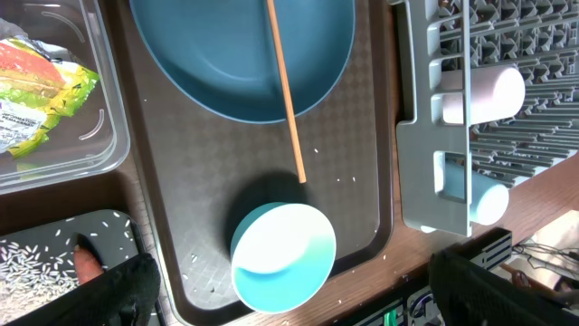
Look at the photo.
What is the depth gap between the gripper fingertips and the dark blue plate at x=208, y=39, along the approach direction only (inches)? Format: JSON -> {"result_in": 9.0}
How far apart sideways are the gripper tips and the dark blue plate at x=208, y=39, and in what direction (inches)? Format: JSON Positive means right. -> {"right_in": -3.1}
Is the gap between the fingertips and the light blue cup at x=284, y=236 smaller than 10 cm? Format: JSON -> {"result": false}
